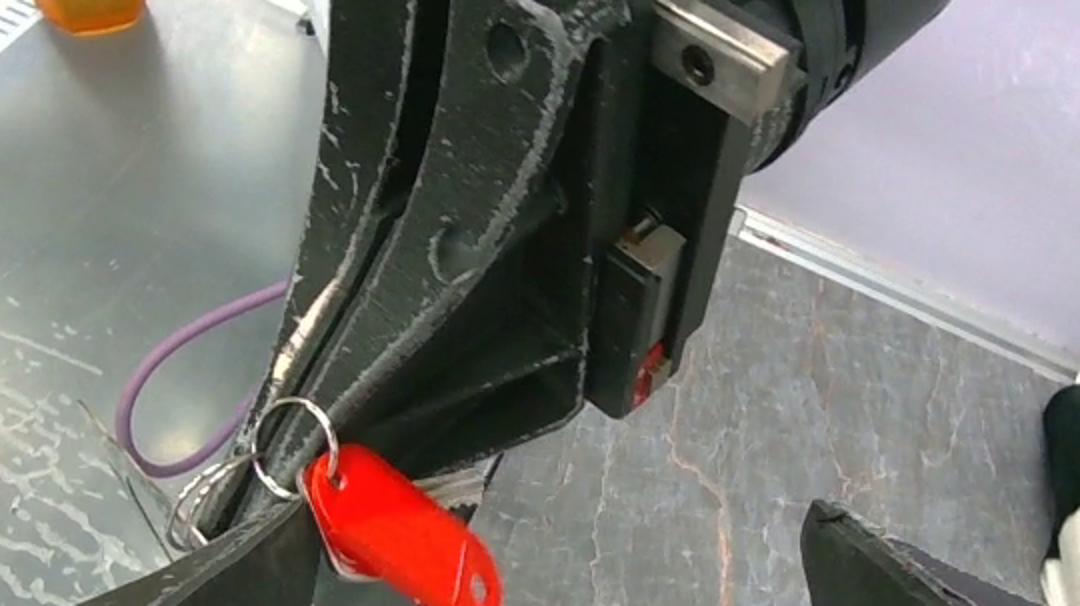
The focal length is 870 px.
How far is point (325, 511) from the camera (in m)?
0.155
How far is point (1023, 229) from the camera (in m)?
0.667
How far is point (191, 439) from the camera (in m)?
0.521
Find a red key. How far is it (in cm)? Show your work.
Position in the image: (405, 541)
Endpoints: (375, 576), (434, 503)
Apparent size = sqrt((434 - 375)^2 + (576 - 503)^2) = 94 px
Real size ≈ 1.7 cm
Depth = focal length * real size / apparent size = 870 * 1.7 / 94 = 15.7 cm
